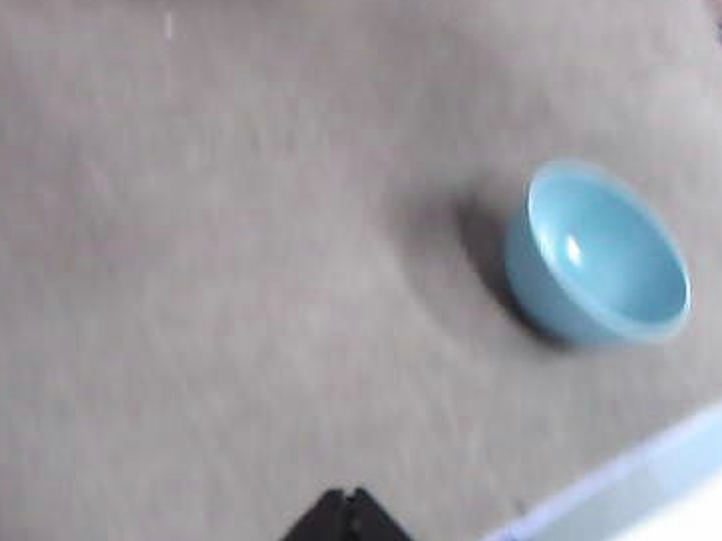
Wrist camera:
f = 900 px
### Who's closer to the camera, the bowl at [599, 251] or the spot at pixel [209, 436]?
It's the spot at pixel [209, 436].

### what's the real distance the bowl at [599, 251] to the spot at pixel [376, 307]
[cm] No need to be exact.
Roughly 18 cm.

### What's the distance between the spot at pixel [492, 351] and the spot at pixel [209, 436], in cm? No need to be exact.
About 19 cm apart.

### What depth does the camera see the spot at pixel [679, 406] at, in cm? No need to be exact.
57 cm.

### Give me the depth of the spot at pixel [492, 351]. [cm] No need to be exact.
Estimated at 51 cm.

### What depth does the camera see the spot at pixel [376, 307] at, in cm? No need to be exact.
Close to 49 cm.

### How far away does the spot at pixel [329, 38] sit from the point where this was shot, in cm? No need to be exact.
Roughly 60 cm from the viewpoint.

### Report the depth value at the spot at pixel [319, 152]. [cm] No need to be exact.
Depth: 53 cm.

